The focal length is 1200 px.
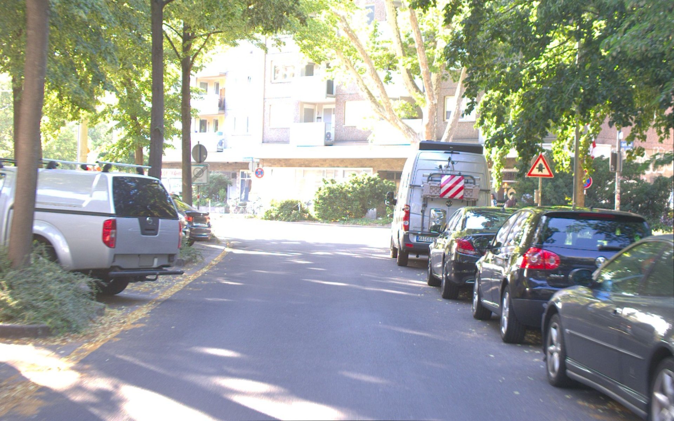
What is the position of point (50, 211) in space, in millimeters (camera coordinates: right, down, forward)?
(-3837, 69, 16245)

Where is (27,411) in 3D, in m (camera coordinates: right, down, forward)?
(-2.11, 1.40, 8.27)

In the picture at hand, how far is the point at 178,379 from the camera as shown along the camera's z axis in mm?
9817

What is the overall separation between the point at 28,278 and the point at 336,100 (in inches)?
2357

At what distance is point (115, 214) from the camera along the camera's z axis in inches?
629

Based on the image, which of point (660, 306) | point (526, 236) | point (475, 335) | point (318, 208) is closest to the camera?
point (660, 306)

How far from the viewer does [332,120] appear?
73.7 m

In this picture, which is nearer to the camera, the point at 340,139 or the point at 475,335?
the point at 475,335

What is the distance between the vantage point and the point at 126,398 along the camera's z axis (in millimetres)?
8802

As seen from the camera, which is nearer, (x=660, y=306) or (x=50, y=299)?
(x=660, y=306)

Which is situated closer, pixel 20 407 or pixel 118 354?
pixel 20 407

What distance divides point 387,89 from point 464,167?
4179 centimetres

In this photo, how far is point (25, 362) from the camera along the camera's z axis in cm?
1055

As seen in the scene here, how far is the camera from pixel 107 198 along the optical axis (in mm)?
15949

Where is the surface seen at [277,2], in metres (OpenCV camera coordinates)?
(-1.20, -4.21, 25.01)

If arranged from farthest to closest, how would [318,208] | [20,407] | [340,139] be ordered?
1. [340,139]
2. [318,208]
3. [20,407]

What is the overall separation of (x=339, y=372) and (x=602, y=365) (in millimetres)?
2464

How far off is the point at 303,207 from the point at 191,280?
41430mm

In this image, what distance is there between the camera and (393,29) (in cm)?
6708

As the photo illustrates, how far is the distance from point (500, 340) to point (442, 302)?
460 cm

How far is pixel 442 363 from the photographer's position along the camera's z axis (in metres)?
11.0

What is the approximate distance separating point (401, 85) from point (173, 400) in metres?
58.6

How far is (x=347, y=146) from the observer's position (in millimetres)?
68599
